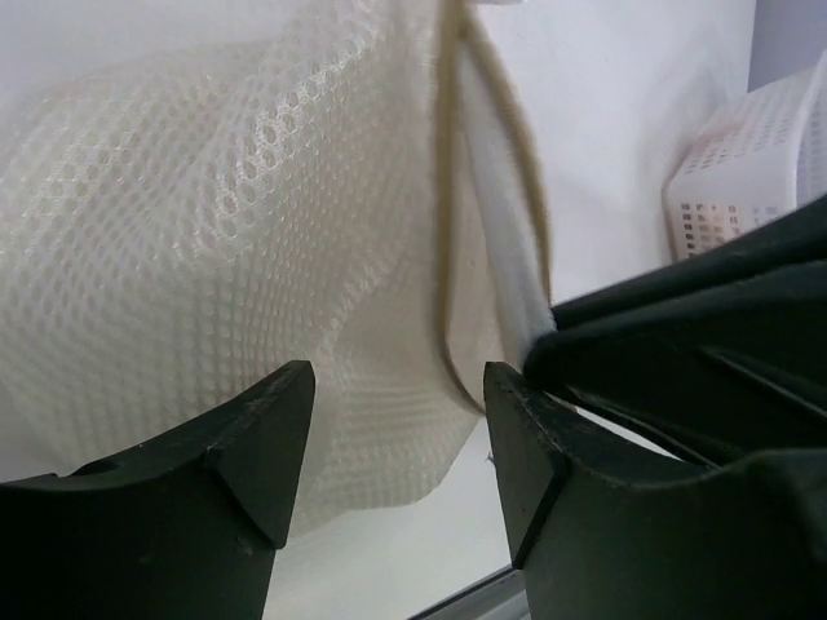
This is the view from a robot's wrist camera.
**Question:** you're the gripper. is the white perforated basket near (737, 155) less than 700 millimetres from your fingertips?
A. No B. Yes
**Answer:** B

